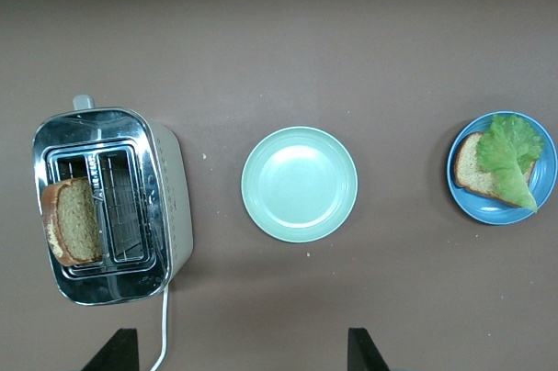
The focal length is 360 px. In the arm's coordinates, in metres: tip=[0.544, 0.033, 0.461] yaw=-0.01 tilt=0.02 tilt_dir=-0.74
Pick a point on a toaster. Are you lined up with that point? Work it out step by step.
Toaster: at (130, 160)
Spot straight below the gripper: (257, 211)
Error right in the image ≈ -0.152 m
Error up in the image ≈ 0.087 m
Image right, in the arm's axes = (cos(yaw), sin(yaw)) = (cos(-0.01), sin(-0.01)) = (1.000, -0.010)
Image up, in the arm's axes = (-sin(yaw), cos(yaw)) = (0.010, 1.000)
Move = error right × image right + error up × image up = -0.152 × (1.000, -0.010) + 0.087 × (0.010, 1.000) = (-0.151, 0.089) m
Target = tip + move = (0.544, 0.033) + (-0.151, 0.089) = (0.393, 0.122) m
Length of the move = √((-0.151)² + 0.089²) = 0.175 m
Lined up (within 0.02 m)? 0.175 ≥ 0.02, so no
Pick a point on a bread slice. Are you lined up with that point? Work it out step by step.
Bread slice: at (71, 222)
Spot straight below the gripper: (257, 211)
Error right in the image ≈ -0.217 m
Error up in the image ≈ 0.015 m, after correcting for the viewing angle (in raw pixels, the point is below the landing spot)
Image right, in the arm's axes = (cos(yaw), sin(yaw)) = (cos(-0.01), sin(-0.01)) = (1.000, -0.010)
Image up, in the arm's axes = (-sin(yaw), cos(yaw)) = (0.010, 1.000)
Move = error right × image right + error up × image up = -0.217 × (1.000, -0.010) + 0.015 × (0.010, 1.000) = (-0.217, 0.017) m
Target = tip + move = (0.544, 0.033) + (-0.217, 0.017) = (0.327, 0.050) m
Length of the move = √((-0.217)² + 0.017²) = 0.218 m
Lined up (within 0.02 m)? 0.218 ≥ 0.02, so no
